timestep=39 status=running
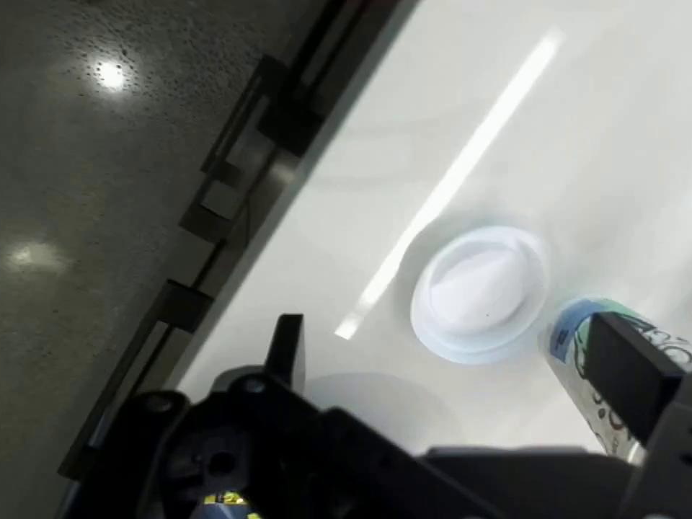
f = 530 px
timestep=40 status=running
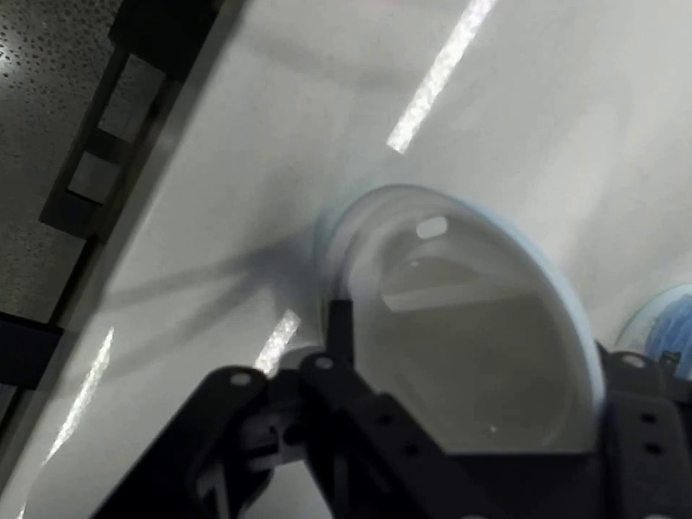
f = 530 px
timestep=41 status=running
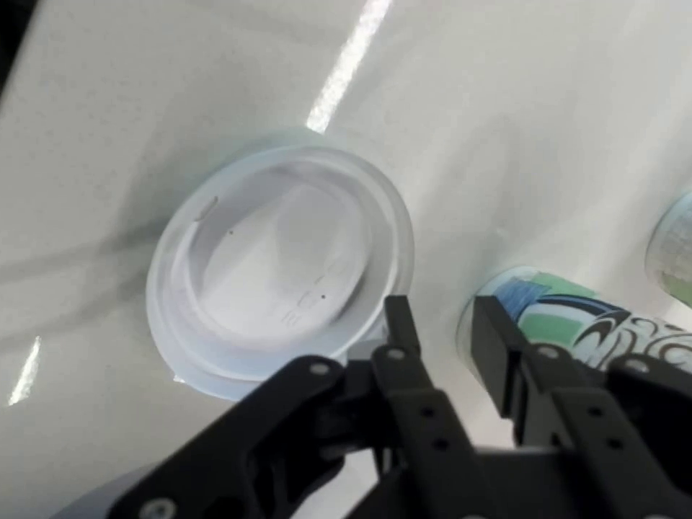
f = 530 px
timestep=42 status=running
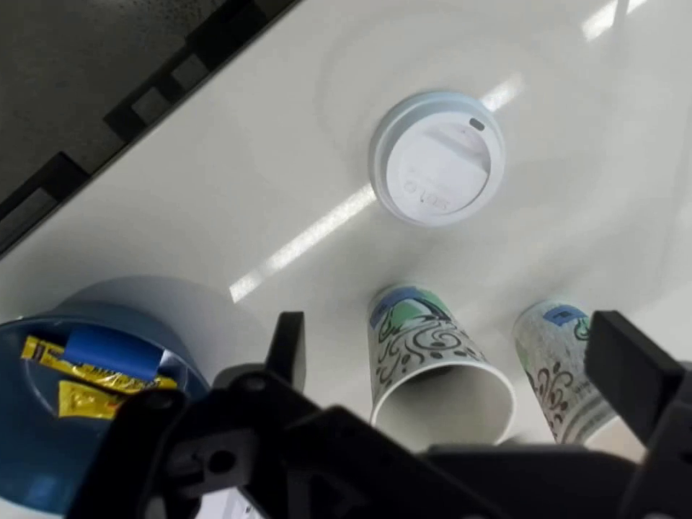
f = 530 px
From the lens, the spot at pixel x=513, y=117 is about 0.347 m away.
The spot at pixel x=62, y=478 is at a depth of 0.404 m.
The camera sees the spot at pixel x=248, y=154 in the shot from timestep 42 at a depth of 0.341 m.
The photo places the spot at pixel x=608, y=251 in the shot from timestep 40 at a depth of 0.200 m.
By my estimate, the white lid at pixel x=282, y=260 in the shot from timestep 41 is 0.192 m from the camera.
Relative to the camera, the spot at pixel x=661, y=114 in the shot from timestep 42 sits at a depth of 0.355 m.
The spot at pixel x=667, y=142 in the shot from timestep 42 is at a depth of 0.366 m.
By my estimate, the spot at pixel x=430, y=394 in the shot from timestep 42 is 0.368 m from the camera.
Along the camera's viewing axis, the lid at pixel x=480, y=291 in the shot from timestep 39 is 0.339 m out.
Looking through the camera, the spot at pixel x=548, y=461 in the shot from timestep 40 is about 0.093 m away.
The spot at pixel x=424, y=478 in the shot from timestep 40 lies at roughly 0.079 m from the camera.
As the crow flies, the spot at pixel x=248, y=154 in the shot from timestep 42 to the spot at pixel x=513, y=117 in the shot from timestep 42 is 0.175 m.
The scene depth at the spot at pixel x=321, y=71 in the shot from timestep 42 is 0.321 m.
